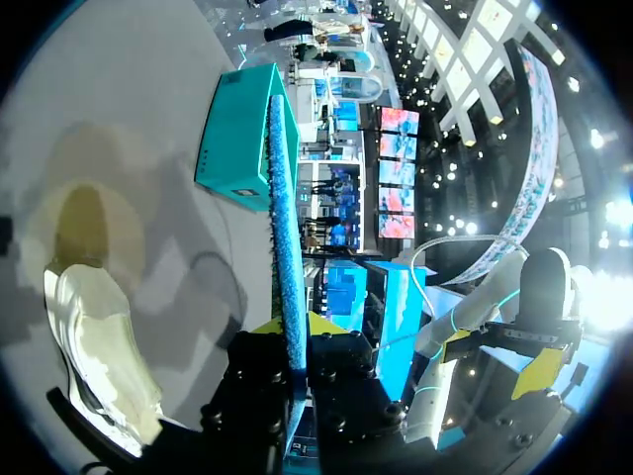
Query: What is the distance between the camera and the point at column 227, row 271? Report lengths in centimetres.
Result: Approx. 53 cm.
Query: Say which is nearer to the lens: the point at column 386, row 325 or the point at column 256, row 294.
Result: The point at column 256, row 294.
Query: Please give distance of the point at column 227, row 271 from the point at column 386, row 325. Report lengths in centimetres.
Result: Approx. 218 cm.
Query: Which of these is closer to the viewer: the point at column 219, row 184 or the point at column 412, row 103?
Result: The point at column 219, row 184.
